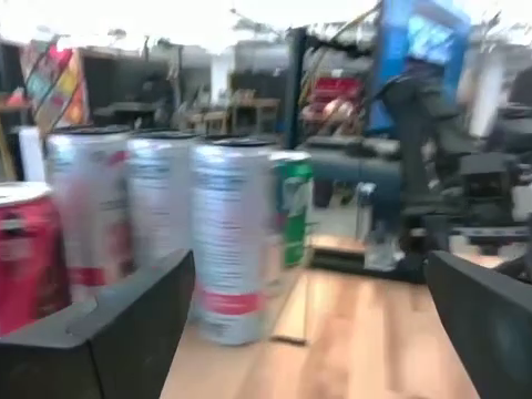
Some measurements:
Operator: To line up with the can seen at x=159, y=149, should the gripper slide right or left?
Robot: Left
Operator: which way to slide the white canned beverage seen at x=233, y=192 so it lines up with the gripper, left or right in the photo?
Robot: Right
